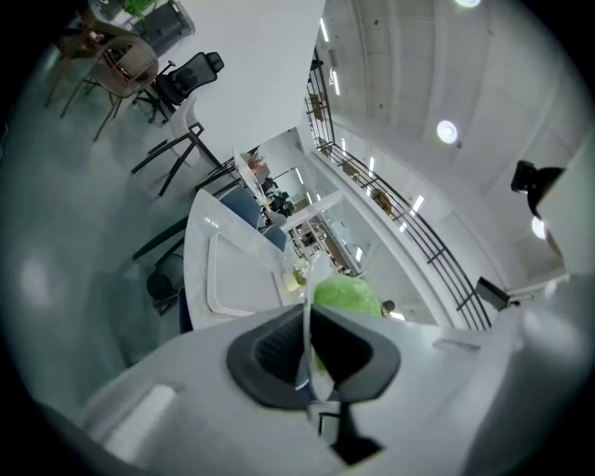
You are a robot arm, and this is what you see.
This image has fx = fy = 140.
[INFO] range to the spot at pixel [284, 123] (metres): 2.53
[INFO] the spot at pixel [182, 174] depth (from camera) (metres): 1.45
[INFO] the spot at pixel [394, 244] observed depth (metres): 2.72
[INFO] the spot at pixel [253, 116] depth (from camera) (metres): 2.14
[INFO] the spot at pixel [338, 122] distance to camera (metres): 5.56
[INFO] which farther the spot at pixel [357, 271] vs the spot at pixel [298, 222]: spot at pixel [298, 222]
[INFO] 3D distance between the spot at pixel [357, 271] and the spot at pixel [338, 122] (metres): 6.85
